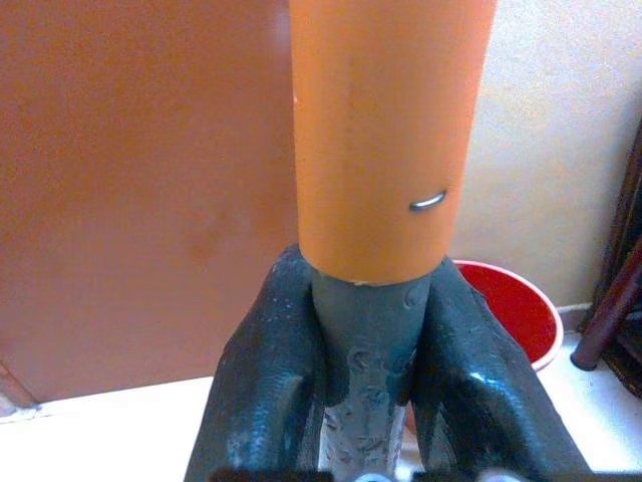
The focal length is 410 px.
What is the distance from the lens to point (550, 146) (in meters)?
0.71

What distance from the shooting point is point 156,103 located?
23.24 inches

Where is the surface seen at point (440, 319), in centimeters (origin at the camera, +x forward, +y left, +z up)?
(6.7, -1.9, -1.3)

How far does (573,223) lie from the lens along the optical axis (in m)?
0.83

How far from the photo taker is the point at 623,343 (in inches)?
34.48

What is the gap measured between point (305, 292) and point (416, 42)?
0.140ft

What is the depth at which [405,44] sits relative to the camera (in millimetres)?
57

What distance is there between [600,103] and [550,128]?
8.5 cm

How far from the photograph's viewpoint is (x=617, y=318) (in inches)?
33.36

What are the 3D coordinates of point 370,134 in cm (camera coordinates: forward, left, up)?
(6.1, -0.7, 1.6)

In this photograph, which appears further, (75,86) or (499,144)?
(499,144)

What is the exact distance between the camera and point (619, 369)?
0.91m

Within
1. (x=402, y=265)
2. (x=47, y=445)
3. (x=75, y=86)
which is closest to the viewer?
(x=402, y=265)

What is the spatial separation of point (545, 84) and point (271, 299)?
0.72 meters

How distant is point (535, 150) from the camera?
0.71 metres

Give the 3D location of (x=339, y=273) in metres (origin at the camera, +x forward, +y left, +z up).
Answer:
(0.062, -0.002, -0.005)

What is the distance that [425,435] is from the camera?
0.225 feet

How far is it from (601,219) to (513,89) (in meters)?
0.38

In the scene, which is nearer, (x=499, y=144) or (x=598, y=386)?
(x=499, y=144)

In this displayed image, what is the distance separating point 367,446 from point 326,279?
0.04 meters

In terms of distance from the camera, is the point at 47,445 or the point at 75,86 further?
the point at 47,445

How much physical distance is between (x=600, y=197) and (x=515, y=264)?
20.7 cm

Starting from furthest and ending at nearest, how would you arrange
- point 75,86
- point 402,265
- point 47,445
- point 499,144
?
point 47,445
point 499,144
point 75,86
point 402,265
